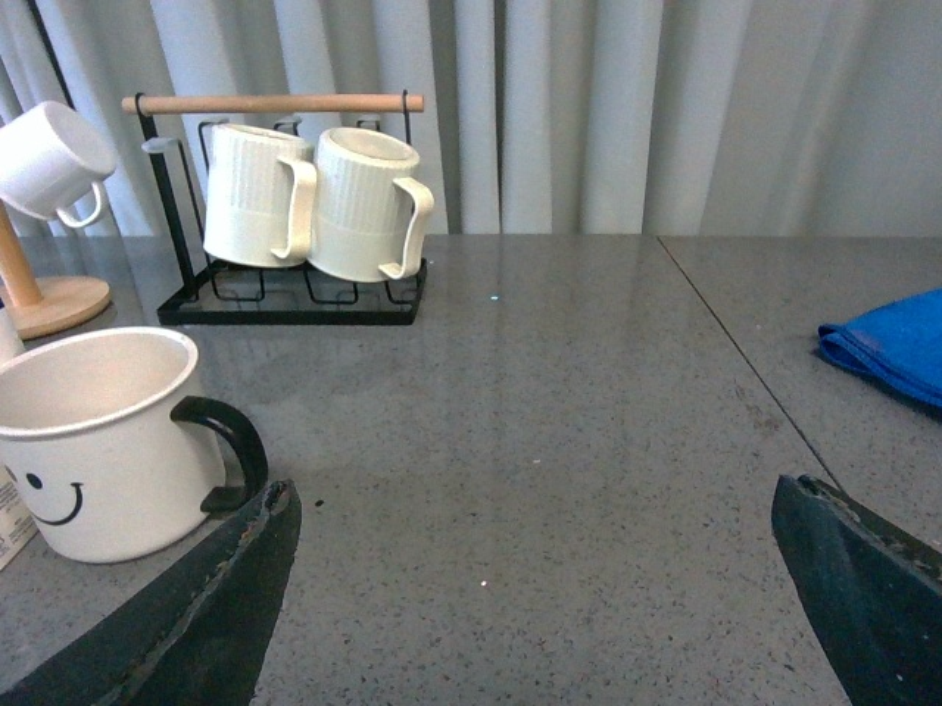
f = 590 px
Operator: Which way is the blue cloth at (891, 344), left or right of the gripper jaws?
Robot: right
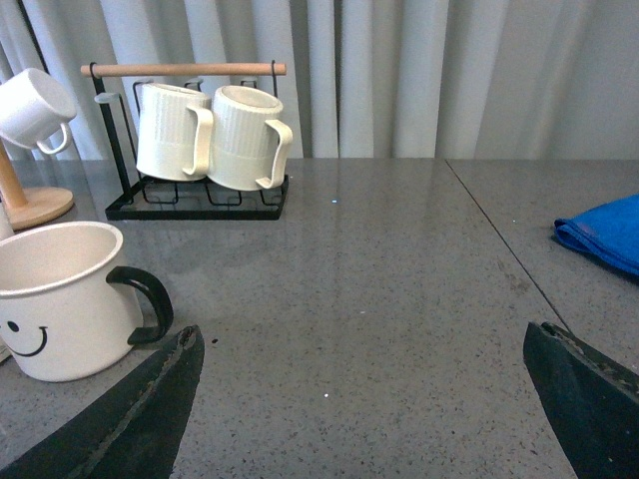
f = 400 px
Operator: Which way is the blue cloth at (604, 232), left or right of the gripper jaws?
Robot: right
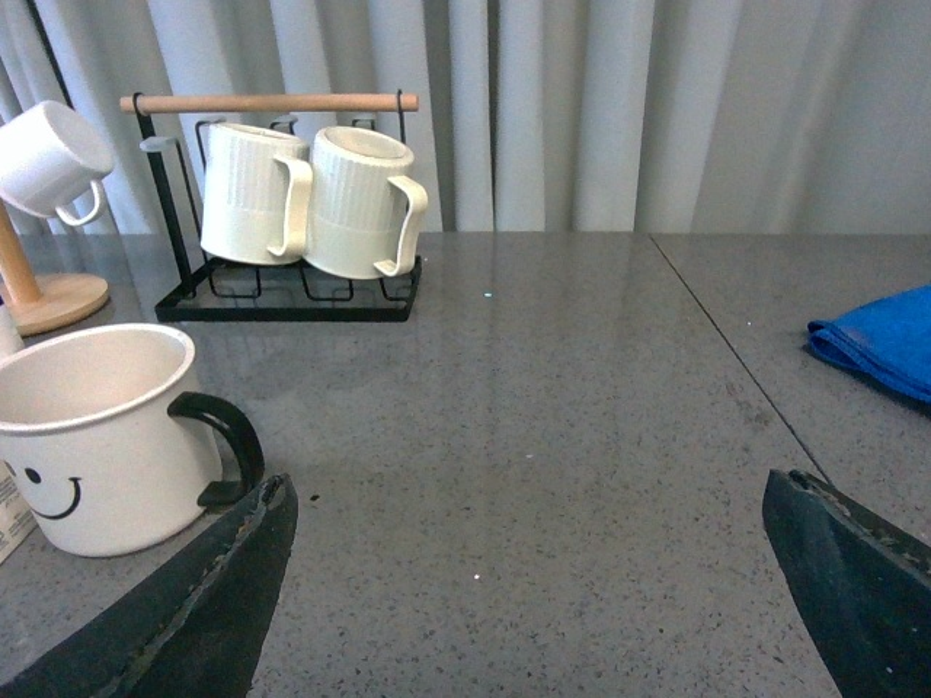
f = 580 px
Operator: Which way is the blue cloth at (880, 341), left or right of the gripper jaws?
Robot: right
